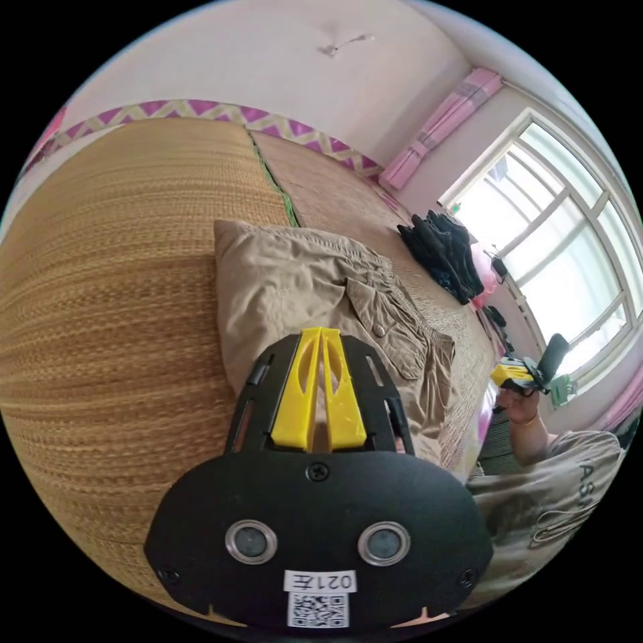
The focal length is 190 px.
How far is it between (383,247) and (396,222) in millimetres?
757

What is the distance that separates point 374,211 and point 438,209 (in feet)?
5.57

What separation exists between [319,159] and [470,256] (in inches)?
62.11

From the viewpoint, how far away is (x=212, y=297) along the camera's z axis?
9.85 inches

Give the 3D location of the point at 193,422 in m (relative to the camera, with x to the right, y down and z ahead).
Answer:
(-0.143, 0.104, 0.164)

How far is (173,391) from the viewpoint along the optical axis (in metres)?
0.17

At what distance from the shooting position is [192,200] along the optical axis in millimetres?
325

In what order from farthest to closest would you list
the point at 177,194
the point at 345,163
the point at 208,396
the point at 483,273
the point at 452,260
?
the point at 345,163 > the point at 483,273 > the point at 452,260 > the point at 177,194 > the point at 208,396

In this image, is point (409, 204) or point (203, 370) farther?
point (409, 204)

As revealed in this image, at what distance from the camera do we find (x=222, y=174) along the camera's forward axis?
445 mm

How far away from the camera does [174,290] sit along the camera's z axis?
0.731 feet

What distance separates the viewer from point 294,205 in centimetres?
54.1

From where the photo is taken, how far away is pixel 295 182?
688 millimetres

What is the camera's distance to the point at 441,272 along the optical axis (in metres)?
0.92

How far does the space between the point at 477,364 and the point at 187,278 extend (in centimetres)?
109.7

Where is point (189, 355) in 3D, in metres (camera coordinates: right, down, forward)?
(-0.165, 0.035, 0.197)

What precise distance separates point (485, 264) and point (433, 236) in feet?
3.26

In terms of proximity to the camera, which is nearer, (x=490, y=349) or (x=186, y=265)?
(x=186, y=265)

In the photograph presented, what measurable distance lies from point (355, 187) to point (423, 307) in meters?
1.24

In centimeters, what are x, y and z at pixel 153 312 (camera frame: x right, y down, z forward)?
(-23.0, -2.1, 19.3)

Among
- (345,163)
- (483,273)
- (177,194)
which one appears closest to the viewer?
(177,194)

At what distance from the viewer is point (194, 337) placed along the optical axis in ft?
0.69

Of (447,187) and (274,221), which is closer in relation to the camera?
(274,221)
